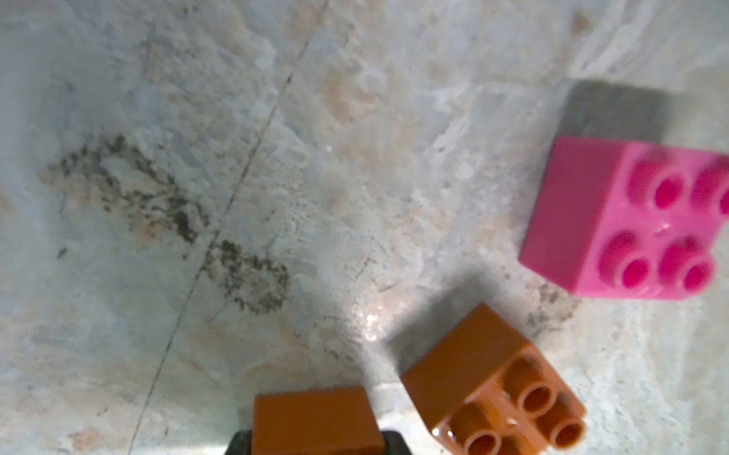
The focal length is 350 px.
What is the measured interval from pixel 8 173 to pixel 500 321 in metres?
0.12

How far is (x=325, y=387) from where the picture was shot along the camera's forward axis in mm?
97

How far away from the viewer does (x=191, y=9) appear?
0.215 feet

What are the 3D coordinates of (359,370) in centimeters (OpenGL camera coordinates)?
(-0.2, -3.8, -9.8)

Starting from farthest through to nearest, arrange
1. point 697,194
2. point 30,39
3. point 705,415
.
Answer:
point 705,415, point 697,194, point 30,39

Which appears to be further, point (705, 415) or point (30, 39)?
point (705, 415)

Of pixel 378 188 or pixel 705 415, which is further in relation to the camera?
pixel 705 415

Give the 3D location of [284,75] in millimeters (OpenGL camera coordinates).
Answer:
(-17, 30, -73)

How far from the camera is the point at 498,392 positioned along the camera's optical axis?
0.09 metres

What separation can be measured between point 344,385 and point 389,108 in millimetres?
71

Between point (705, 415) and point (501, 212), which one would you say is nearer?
point (501, 212)

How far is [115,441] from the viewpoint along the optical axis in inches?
3.30

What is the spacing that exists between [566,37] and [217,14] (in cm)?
7.7

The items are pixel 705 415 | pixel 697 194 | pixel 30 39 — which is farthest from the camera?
pixel 705 415

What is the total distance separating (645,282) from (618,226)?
0.01 meters

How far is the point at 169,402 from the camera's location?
0.09 meters

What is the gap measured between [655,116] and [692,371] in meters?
0.09

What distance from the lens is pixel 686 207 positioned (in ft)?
0.29

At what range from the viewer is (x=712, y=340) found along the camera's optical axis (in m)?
0.13

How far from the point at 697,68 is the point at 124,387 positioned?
16.2cm

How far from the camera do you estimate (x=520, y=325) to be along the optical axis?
0.11 meters

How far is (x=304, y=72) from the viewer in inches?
2.93

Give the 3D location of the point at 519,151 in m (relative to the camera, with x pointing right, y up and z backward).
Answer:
(0.037, 0.017, -0.093)
